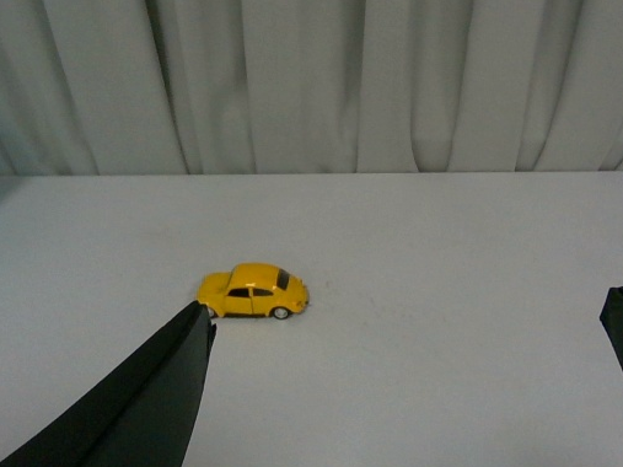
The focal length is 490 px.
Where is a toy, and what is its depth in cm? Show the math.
Pixel: (257, 288)
Edges: (199, 288), (308, 292)
Apparent size = √((308 − 199)² + (292 − 288)²) = 109 px
Actual size ≈ 9.4 cm
Distance = focal length × actual size / apparent size = 490 × 9.4 / 109 = 42.3 cm
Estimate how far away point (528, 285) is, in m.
0.48
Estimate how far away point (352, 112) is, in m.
0.62
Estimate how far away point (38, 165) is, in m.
0.66
